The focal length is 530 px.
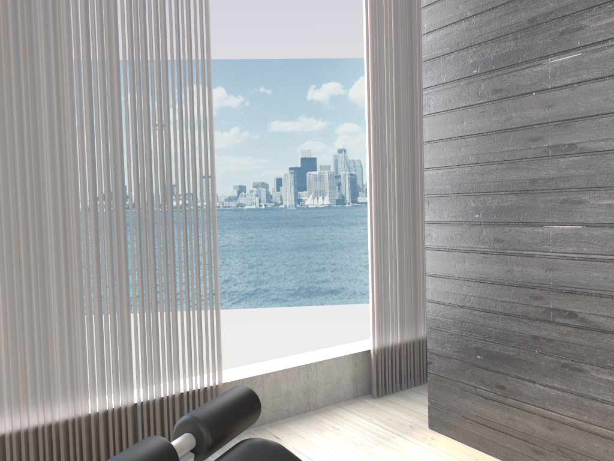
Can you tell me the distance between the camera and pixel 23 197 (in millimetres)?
2019

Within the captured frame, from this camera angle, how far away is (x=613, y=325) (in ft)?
6.08

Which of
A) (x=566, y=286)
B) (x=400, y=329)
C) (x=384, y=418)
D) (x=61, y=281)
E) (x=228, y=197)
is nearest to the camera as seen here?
(x=566, y=286)

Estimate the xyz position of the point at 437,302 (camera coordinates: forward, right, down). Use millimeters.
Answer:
(2524, 619, 343)

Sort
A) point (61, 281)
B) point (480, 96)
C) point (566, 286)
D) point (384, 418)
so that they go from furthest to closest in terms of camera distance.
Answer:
point (384, 418)
point (480, 96)
point (61, 281)
point (566, 286)

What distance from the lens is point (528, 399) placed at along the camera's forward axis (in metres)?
2.14

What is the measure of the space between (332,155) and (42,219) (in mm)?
30143

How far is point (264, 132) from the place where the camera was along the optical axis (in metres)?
31.4

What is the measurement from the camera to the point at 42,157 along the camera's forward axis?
205 centimetres

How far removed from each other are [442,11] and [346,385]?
199 cm

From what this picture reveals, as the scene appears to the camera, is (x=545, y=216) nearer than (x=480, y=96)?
Yes

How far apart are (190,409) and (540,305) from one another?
5.11ft

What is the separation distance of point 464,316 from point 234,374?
1.17 meters

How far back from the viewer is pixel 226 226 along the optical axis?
31.5m

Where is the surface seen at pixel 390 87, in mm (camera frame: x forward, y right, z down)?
(3041, 478, -814)

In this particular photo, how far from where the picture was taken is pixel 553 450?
6.79ft

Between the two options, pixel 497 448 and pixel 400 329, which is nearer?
pixel 497 448

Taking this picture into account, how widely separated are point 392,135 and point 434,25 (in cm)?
73

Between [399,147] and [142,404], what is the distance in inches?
76.0

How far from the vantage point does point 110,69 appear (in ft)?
7.13

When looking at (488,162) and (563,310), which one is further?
(488,162)

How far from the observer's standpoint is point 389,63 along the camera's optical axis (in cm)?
305

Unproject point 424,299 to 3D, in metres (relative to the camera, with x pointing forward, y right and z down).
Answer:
(3.27, 0.72, 0.43)
